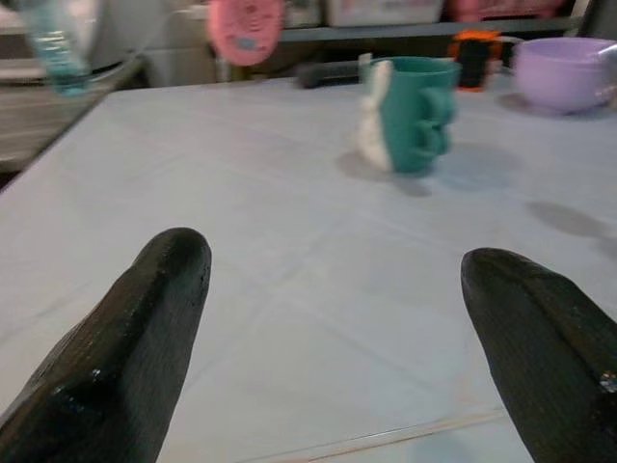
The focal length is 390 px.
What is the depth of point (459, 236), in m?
0.284
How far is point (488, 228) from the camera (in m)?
0.293
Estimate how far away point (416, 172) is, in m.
0.368
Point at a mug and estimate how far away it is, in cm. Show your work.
Location: (408, 98)
Edges: (362, 112), (453, 117)
Apparent span = √((453 - 362)² + (117 - 112)²) = 91 px
Actual span ≈ 7.9 cm
Depth = focal length × actual span / apparent span = 390 × 7.9 / 91 = 33.9 cm
